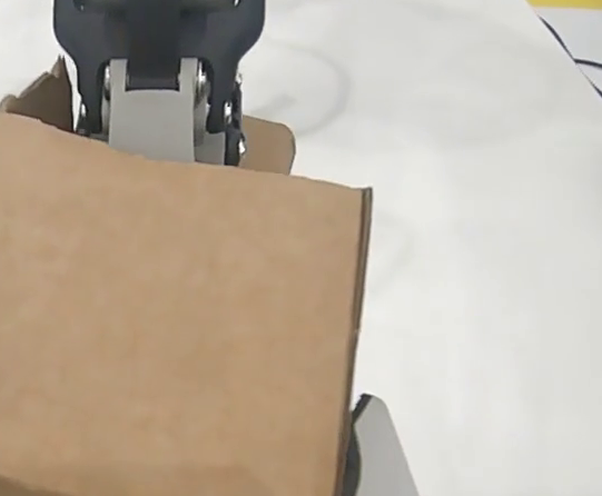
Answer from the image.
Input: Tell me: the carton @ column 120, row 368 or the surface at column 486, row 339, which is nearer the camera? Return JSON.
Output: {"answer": "carton @ column 120, row 368"}
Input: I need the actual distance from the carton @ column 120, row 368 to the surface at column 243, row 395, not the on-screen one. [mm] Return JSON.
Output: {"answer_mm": 21}
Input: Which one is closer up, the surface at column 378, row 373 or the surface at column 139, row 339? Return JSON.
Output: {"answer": "surface at column 139, row 339"}
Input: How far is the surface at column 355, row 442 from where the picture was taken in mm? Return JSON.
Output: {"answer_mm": 108}
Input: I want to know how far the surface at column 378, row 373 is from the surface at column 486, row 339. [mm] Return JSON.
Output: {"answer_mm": 45}
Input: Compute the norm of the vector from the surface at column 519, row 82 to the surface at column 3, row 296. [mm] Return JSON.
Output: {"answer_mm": 302}
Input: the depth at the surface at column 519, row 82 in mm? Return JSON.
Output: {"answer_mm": 333}
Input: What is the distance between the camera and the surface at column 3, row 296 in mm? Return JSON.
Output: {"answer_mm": 87}
